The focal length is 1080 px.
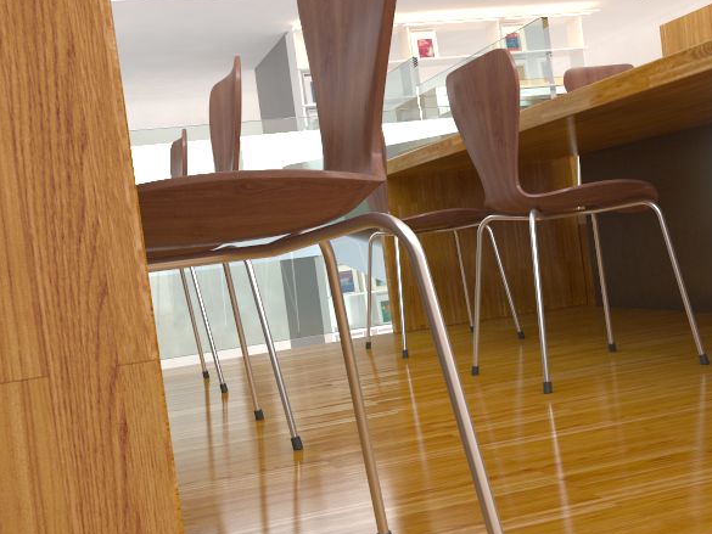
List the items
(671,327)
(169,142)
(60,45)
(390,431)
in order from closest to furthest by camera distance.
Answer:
1. (60,45)
2. (390,431)
3. (671,327)
4. (169,142)

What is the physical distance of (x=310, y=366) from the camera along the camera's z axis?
3146mm

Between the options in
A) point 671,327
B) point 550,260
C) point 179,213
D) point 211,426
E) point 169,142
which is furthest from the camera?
point 550,260

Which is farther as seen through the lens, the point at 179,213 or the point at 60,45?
the point at 179,213

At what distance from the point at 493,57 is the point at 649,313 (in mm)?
1511

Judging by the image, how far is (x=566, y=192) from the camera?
2155 millimetres

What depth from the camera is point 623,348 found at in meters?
2.63

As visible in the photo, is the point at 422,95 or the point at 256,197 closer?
the point at 256,197

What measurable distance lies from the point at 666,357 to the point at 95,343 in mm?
2150

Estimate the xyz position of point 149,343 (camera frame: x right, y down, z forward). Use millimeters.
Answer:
(-75, 28, 396)

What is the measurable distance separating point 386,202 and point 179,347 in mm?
960

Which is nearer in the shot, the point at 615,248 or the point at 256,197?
the point at 256,197

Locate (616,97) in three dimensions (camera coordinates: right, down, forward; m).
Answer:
(0.51, -0.33, 2.11)

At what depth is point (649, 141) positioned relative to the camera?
133 inches

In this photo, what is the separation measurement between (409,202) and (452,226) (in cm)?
61

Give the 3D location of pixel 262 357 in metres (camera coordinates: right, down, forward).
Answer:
(-0.31, 0.30, 3.64)

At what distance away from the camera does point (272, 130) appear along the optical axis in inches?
149

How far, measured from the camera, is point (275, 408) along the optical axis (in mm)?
2409

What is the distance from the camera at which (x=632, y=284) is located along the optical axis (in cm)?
361

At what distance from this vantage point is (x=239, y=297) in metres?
3.73

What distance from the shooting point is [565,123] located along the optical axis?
2.50 m

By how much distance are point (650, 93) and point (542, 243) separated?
1965 mm

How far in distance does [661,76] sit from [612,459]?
2.60 feet
